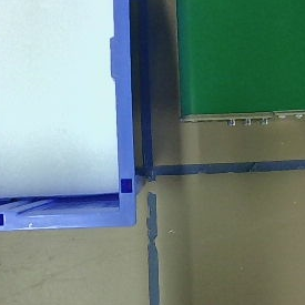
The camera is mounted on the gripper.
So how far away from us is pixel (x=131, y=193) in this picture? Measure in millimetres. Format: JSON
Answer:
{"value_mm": 399}
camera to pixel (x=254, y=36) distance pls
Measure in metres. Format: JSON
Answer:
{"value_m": 0.45}
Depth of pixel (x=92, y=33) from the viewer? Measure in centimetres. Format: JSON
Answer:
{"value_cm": 50}
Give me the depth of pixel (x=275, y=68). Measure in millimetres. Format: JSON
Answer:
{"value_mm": 449}
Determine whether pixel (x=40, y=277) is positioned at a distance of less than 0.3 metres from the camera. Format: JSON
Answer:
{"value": false}
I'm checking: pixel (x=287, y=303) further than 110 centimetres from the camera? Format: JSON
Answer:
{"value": false}
